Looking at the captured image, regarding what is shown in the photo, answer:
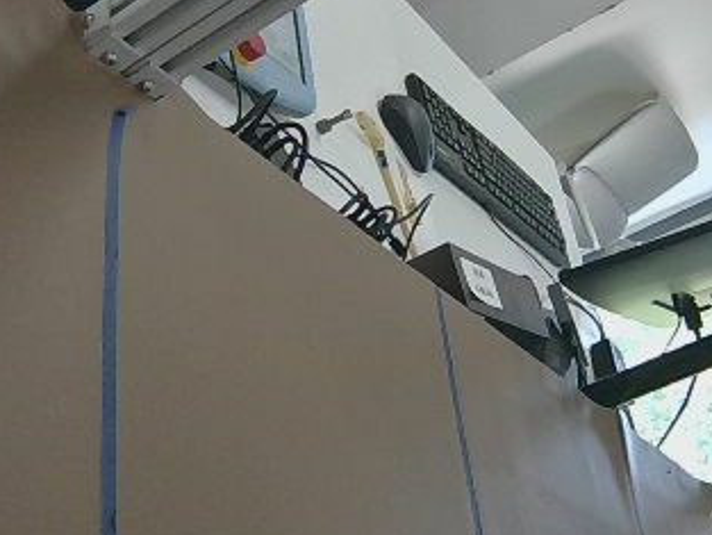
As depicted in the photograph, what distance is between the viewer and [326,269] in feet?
2.618

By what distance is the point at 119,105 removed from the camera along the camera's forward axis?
0.654 metres

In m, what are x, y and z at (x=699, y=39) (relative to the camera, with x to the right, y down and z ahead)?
(0.835, -0.553, 2.566)

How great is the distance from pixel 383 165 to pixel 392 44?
287mm

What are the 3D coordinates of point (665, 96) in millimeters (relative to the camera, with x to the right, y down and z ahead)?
(802, -443, 2738)

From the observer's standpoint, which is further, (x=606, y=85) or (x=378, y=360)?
(x=606, y=85)

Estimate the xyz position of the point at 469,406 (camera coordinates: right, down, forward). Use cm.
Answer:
(9.9, 12.1, 91.9)

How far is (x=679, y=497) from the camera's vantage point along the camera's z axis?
134.1cm

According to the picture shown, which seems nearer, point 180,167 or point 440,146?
point 180,167

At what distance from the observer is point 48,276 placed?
21.37 inches

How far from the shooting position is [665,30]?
251.5 centimetres

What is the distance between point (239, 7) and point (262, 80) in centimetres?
38.0

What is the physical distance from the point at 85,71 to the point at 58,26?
0.030 metres

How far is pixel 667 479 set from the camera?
133.7cm

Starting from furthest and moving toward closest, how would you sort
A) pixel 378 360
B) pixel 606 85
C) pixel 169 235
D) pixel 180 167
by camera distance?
pixel 606 85 > pixel 378 360 > pixel 180 167 > pixel 169 235

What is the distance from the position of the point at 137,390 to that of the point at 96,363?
0.030 metres

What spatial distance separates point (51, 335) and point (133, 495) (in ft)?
0.293

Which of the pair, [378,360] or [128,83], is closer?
[128,83]

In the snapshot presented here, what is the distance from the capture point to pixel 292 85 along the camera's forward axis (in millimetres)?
1054

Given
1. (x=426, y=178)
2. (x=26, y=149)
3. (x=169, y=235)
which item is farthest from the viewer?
(x=426, y=178)

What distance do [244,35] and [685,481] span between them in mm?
1003

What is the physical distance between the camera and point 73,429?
0.515 m

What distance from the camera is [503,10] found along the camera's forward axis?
2.594 meters
